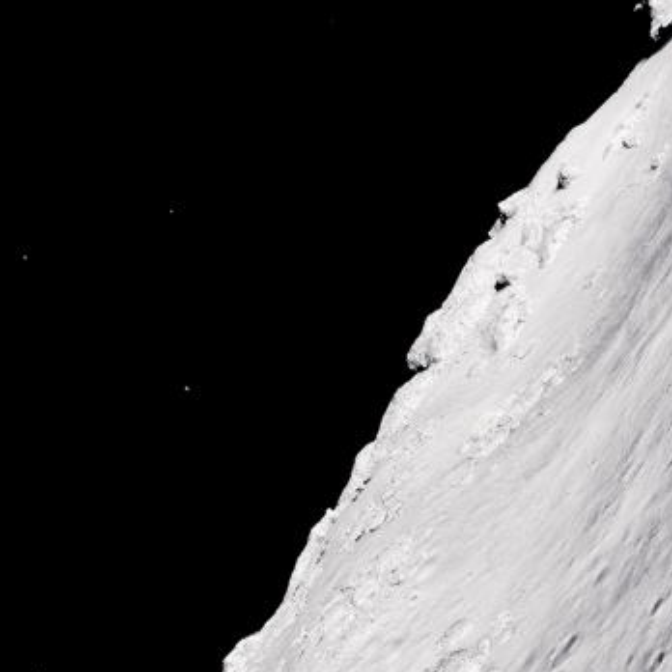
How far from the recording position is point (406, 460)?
163 feet

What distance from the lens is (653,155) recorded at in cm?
6207

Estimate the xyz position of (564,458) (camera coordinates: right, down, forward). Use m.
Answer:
(9.79, 5.28, 25.96)

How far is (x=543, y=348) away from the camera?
47349 mm

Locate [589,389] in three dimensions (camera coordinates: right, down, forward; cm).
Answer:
(1243, 266, 2989)

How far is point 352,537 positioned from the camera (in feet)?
134

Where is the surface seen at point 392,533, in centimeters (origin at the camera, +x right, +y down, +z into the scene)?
(345, 1179, 3593)

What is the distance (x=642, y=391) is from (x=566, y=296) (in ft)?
109

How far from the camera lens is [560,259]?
6490cm

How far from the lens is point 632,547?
16.1 m

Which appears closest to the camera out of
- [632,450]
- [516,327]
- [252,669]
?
[632,450]

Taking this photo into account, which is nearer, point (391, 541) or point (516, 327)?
point (391, 541)

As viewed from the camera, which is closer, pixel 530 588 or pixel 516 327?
pixel 530 588

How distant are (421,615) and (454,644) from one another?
4.15m

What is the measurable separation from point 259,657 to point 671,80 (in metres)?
74.8

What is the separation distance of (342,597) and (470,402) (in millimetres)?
21570

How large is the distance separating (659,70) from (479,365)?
4939cm

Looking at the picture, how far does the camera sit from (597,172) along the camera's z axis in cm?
7455

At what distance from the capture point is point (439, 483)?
3716 centimetres

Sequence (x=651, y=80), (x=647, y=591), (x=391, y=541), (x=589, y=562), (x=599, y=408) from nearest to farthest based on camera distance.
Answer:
1. (x=647, y=591)
2. (x=589, y=562)
3. (x=599, y=408)
4. (x=391, y=541)
5. (x=651, y=80)

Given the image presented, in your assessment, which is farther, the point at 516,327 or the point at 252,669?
the point at 516,327

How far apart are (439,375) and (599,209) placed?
80.5 feet

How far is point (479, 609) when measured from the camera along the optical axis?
72.4ft
